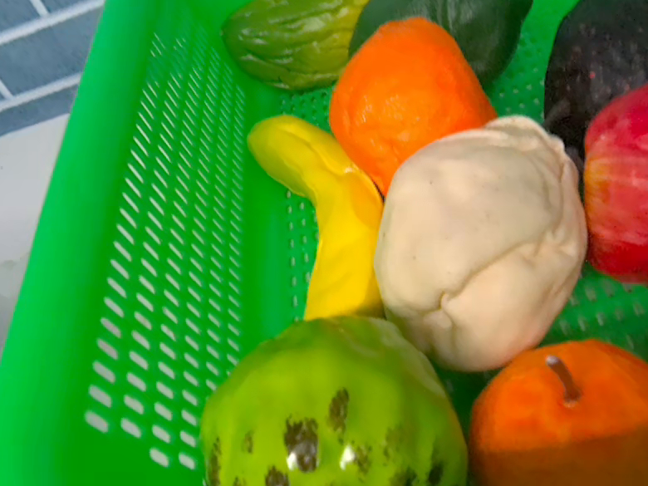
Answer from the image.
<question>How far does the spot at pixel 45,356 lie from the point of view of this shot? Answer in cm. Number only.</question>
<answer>15</answer>
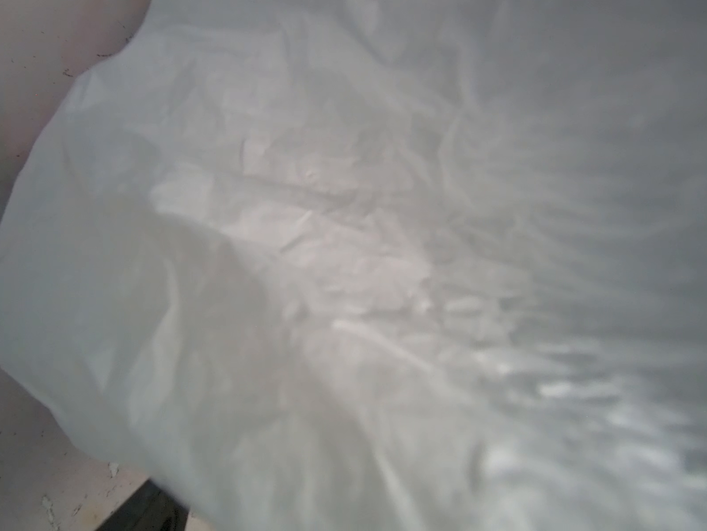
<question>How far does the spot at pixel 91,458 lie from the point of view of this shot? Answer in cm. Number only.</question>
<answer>16</answer>
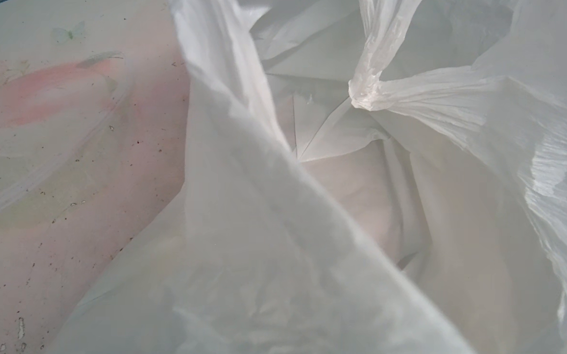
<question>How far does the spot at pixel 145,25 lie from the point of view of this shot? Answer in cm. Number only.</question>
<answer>44</answer>
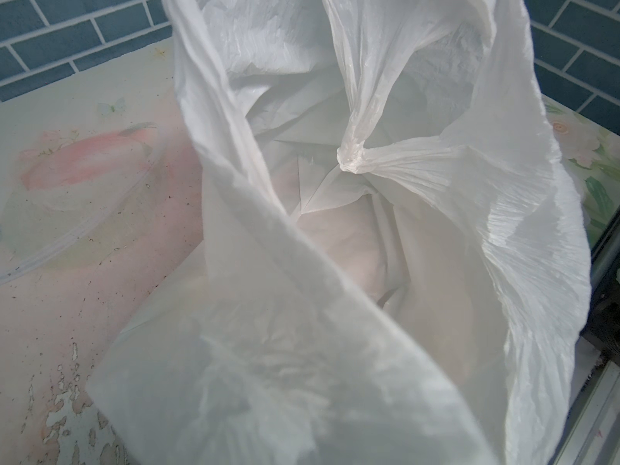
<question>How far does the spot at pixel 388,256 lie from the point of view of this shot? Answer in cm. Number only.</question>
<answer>29</answer>
